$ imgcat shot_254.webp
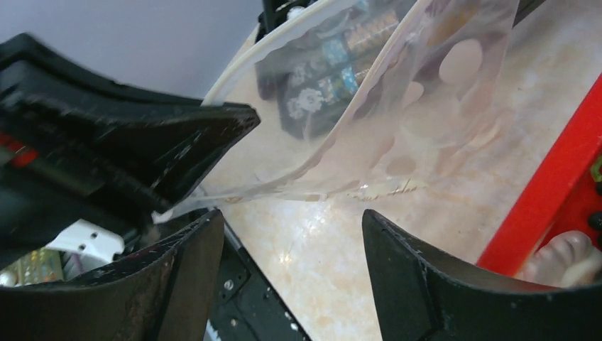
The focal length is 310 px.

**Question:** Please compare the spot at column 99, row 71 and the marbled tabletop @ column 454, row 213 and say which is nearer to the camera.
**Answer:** the marbled tabletop @ column 454, row 213

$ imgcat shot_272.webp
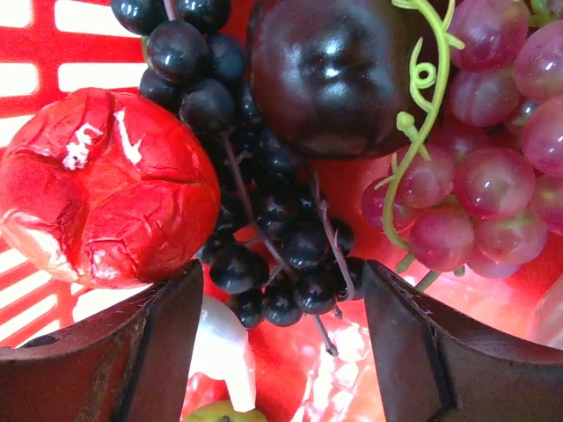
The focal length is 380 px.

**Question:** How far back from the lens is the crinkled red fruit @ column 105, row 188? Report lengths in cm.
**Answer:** 10.4 cm

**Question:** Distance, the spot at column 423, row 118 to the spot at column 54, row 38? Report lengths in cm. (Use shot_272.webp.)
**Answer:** 10.7 cm

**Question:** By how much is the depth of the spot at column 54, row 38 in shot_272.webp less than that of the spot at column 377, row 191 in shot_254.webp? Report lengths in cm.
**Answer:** 29.0 cm

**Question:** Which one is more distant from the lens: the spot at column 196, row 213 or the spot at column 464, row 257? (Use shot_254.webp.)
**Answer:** the spot at column 196, row 213

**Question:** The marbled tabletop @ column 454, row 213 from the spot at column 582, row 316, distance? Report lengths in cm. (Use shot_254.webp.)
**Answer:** 34.5 cm

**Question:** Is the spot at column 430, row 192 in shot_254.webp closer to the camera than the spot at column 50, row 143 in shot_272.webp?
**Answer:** no

